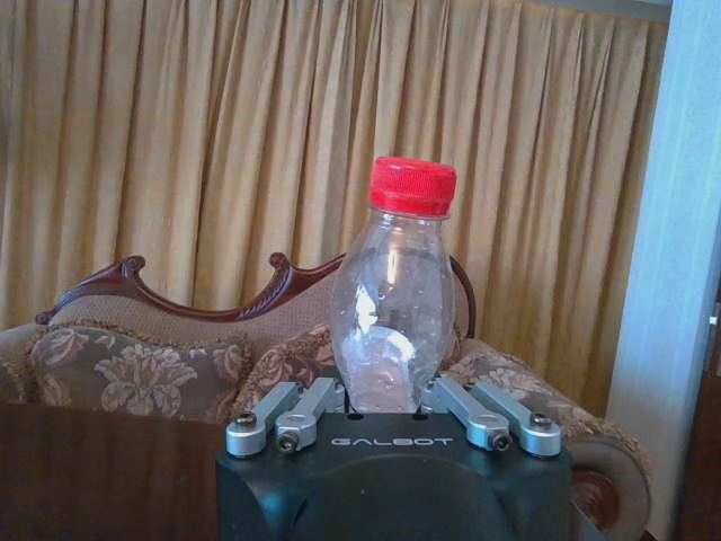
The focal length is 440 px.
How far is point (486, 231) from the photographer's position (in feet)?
7.61

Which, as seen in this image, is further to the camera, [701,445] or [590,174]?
[590,174]

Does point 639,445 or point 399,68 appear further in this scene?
point 399,68

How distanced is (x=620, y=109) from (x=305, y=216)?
1.76m

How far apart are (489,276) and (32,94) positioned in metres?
2.47

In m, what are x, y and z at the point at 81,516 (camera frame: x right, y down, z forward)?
(-0.235, 0.209, 0.374)

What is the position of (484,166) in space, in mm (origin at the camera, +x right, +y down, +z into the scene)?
(677, -562, 2304)

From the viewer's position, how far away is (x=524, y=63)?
89.79 inches

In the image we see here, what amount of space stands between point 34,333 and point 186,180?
974 mm

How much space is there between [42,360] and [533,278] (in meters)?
2.20

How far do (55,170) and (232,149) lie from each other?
2.888 ft

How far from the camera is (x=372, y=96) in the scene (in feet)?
7.38

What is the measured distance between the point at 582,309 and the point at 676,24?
1372 millimetres

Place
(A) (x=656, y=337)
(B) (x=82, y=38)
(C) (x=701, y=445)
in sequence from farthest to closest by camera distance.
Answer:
(B) (x=82, y=38) → (A) (x=656, y=337) → (C) (x=701, y=445)

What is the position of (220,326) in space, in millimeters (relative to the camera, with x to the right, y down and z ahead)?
(-521, 203, 1698)

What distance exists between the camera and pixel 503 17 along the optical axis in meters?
2.25

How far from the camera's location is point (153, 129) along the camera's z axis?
2.20 metres

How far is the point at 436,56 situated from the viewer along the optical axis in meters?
2.26

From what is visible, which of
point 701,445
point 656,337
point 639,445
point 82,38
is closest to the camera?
point 639,445

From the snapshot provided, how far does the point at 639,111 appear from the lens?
2.31m

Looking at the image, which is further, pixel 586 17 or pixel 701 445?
pixel 586 17

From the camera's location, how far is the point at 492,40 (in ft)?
7.43

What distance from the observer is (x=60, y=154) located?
217.2 centimetres
